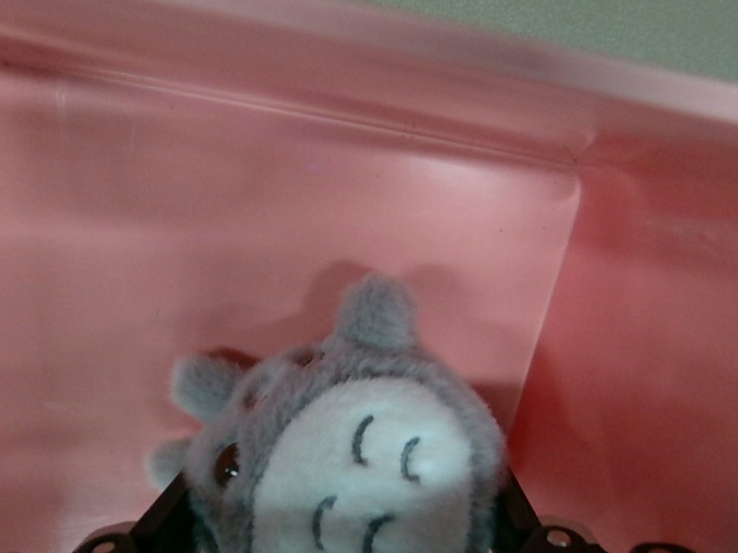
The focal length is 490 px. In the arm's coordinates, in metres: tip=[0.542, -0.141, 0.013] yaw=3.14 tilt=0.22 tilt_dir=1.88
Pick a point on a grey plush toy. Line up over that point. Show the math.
Grey plush toy: at (344, 467)
Where the gripper would land: (346, 449)
Error right in the image ≈ -0.001 m
Error up in the image ≈ 0.031 m (measured parallel to the ground, though from here the point appears below the landing spot)
Image right, in the arm's axes = (cos(yaw), sin(yaw)) = (cos(3.14), sin(3.14)) = (-1.000, 0.002)
Image up, in the arm's axes = (-sin(yaw), cos(yaw)) = (-0.002, -1.000)
Move = error right · image right + error up · image up = -0.001 · (-1.000, 0.002) + 0.031 · (-0.002, -1.000) = (0.001, -0.031) m
New position = tip + move = (0.542, -0.141) + (0.001, -0.031) = (0.543, -0.172) m
Distance to move = √(0.001² + (-0.031)²) = 0.031 m
Lined up to begin with (within 0.02 m)? 0.031 ≥ 0.02, so no
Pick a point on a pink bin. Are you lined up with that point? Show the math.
Pink bin: at (197, 162)
Where the gripper would land: (346, 449)
Error right in the image ≈ -0.040 m
Error up in the image ≈ 0.101 m
Image right, in the arm's axes = (cos(yaw), sin(yaw)) = (cos(3.14), sin(3.14)) = (-1.000, 0.002)
Image up, in the arm's axes = (-sin(yaw), cos(yaw)) = (-0.002, -1.000)
Move = error right · image right + error up · image up = -0.040 · (-1.000, 0.002) + 0.101 · (-0.002, -1.000) = (0.040, -0.101) m
New position = tip + move = (0.542, -0.141) + (0.040, -0.101) = (0.582, -0.242) m
Distance to move = √(0.040² + (-0.101)²) = 0.109 m
Lined up (within 0.02 m)? 0.109 ≥ 0.02, so no
